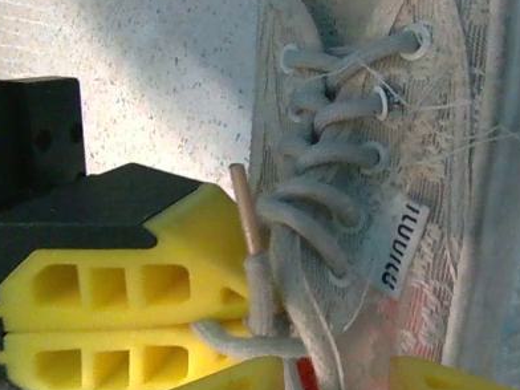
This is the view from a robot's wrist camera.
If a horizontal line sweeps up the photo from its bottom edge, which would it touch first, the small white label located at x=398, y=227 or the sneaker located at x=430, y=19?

The small white label

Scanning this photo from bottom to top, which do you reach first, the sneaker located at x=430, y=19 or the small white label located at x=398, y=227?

The small white label

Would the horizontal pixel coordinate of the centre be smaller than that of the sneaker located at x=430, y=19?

Yes

